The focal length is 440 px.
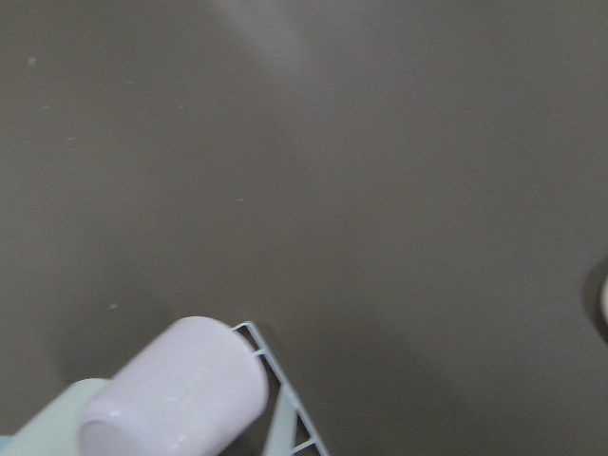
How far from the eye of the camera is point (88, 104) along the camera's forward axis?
401 millimetres

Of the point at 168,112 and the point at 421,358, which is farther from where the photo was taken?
the point at 168,112

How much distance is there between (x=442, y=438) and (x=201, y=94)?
1.179 feet

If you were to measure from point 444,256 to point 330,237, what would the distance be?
0.098 m

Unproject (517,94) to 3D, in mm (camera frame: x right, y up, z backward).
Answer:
(183, 117, -379)

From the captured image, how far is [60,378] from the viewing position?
390 mm

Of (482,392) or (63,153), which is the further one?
(63,153)

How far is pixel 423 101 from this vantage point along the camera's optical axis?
386 millimetres

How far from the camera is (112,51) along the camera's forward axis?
0.403 meters

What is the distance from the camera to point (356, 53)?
1.284ft

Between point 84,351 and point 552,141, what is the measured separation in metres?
0.444

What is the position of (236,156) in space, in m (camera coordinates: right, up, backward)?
(-0.061, 0.066, -0.393)

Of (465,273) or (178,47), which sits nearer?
(465,273)

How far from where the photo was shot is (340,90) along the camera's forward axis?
0.392 meters

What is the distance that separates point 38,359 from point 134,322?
0.094 metres

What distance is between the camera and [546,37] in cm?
37.9

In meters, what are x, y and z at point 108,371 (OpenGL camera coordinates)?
(-0.172, -0.124, -0.388)

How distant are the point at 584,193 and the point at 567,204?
1.7cm

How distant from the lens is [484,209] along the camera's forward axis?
1.236ft

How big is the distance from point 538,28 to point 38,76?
0.449 m

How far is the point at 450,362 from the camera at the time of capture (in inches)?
14.50
